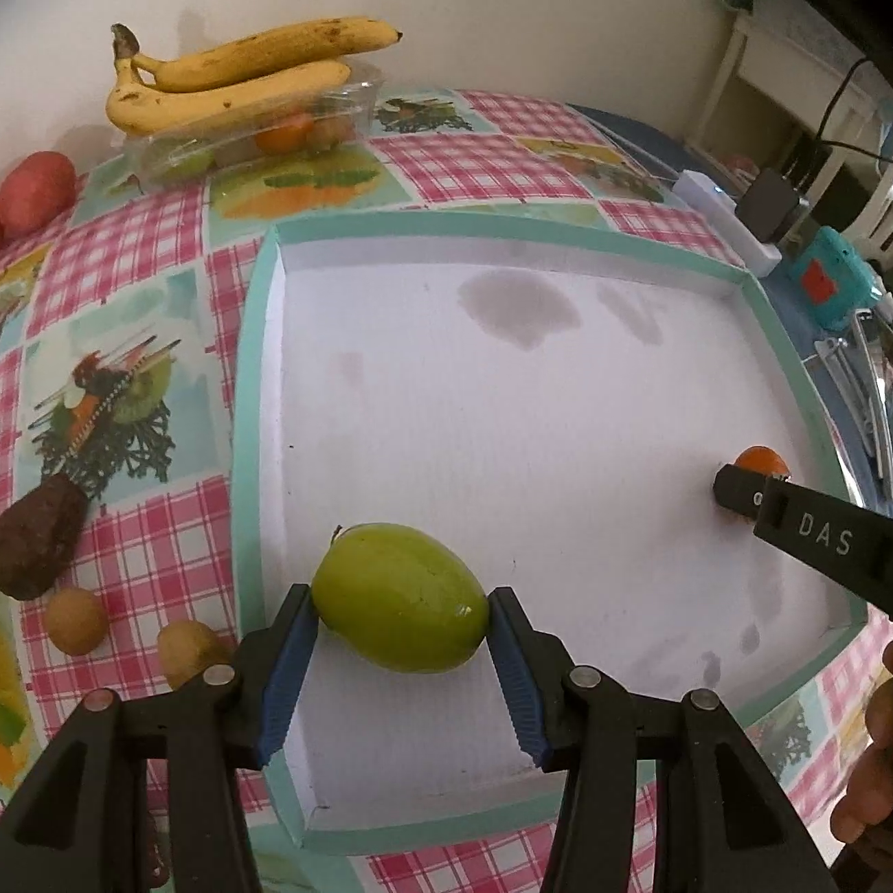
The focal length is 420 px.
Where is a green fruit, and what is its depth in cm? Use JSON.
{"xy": [400, 597], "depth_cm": 9.9}
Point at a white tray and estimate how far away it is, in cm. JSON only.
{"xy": [527, 227], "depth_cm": 17.0}
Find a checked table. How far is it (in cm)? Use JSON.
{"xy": [128, 275], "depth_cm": 17.7}
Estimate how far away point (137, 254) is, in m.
0.182
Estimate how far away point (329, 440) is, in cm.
15.3
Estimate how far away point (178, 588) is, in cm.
13.5
